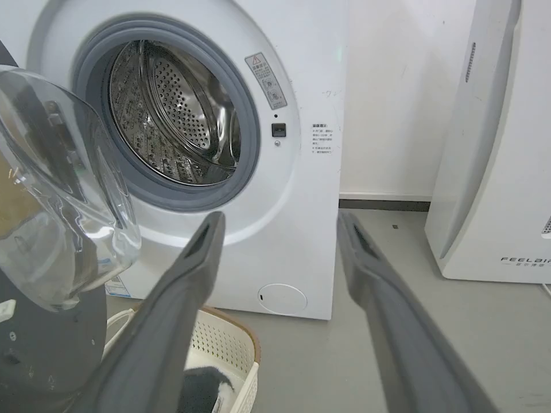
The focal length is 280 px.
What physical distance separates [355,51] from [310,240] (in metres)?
0.59

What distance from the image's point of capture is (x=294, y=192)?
0.48 m

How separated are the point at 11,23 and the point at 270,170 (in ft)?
1.53

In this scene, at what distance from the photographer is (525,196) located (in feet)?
1.86

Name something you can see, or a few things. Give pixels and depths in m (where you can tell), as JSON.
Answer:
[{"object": "clear glass bowl", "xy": [35, 184]}, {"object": "white washing machine", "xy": [304, 189], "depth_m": 0.471}]

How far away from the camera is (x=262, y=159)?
475mm

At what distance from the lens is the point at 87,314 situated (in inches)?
11.50

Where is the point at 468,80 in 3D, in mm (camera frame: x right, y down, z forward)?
(419, -276, 599)

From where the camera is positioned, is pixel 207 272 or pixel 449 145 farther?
pixel 449 145

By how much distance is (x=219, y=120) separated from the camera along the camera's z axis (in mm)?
842

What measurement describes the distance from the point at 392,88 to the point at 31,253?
2.958 feet

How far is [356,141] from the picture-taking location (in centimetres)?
93.6

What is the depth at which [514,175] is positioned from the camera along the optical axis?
548 mm

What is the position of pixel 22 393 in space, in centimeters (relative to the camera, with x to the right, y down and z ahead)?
(-17.8, 13.1, 18.8)

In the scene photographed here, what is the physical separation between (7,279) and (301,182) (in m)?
0.37

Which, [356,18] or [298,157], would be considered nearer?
[298,157]

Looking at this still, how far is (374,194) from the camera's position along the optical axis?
1029 mm

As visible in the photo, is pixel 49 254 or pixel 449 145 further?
pixel 449 145
